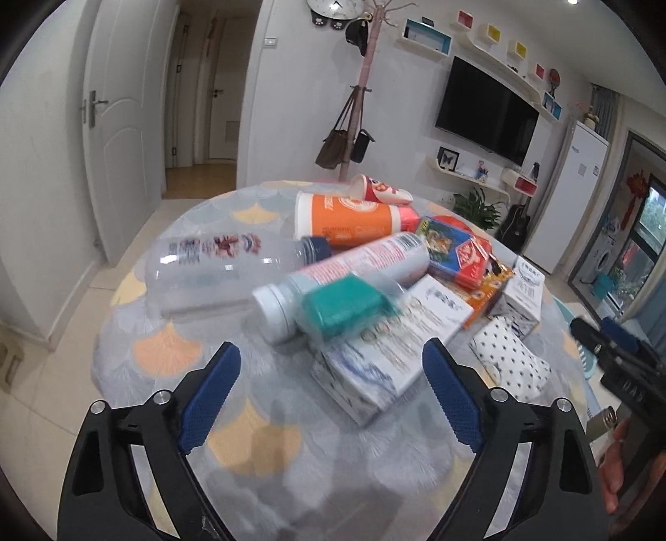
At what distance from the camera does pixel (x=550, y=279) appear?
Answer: approximately 207.8 centimeters
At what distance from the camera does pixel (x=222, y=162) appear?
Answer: approximately 279.8 centimeters
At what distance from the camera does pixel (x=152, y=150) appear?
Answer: approximately 149.4 centimeters
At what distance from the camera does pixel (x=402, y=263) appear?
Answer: approximately 22.5 centimeters
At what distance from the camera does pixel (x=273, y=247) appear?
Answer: approximately 21.0 centimeters
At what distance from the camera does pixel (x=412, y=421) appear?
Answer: approximately 15.5 centimeters
